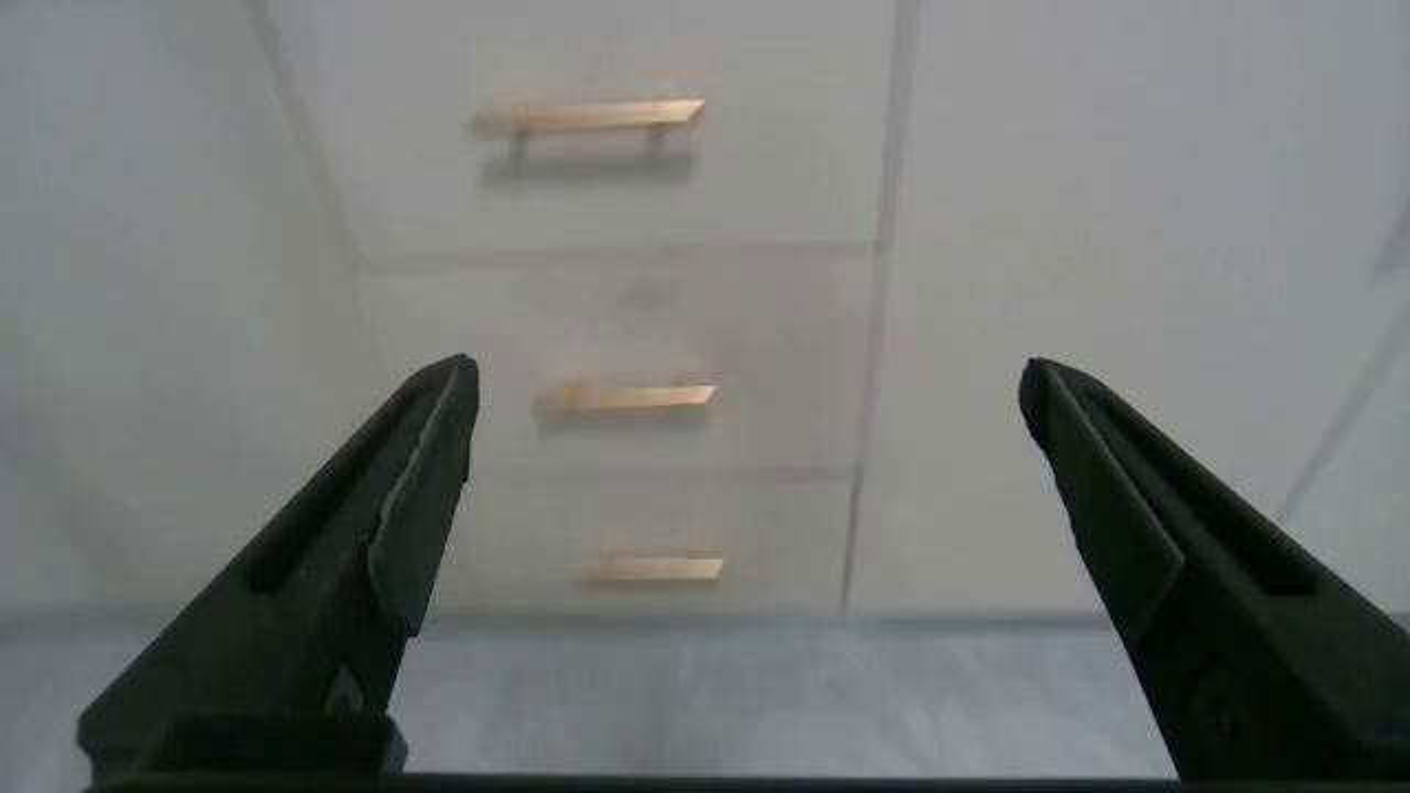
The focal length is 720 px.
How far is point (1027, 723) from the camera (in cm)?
73.6
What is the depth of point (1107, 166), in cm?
48.6
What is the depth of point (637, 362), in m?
0.605
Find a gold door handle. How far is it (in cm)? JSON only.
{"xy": [507, 120], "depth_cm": 47.9}
